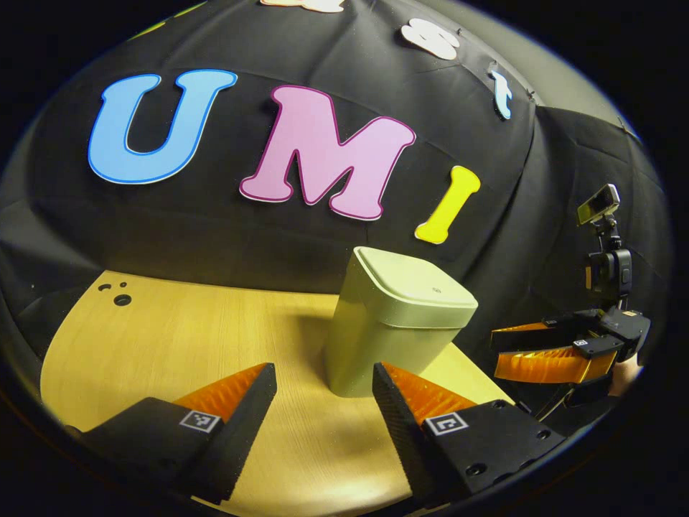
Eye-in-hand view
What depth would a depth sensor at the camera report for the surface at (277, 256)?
~55.0 cm
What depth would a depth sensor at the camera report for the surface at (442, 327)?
~31.4 cm
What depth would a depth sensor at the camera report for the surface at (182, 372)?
~28.9 cm
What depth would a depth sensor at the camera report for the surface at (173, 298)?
~45.1 cm
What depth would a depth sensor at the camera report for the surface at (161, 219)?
~38.9 cm
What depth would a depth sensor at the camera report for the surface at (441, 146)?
~51.9 cm
